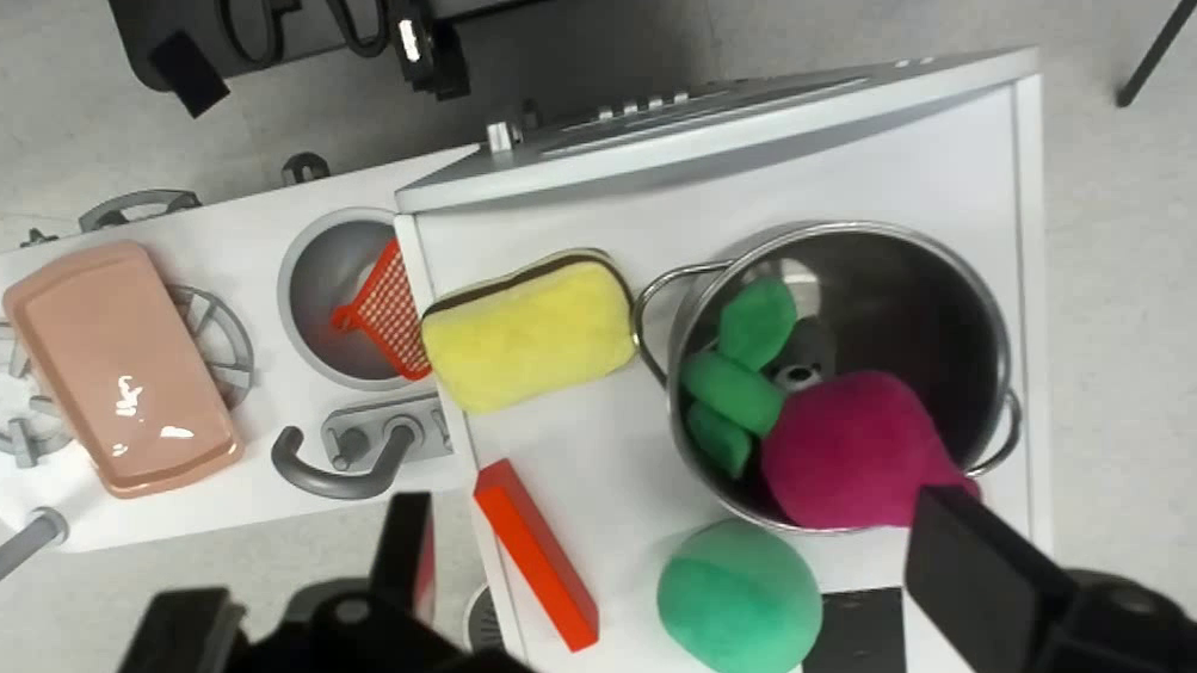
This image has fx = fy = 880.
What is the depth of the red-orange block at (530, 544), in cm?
40.0
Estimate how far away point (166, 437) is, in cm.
80.3
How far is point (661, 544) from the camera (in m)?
0.409
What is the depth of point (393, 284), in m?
0.793
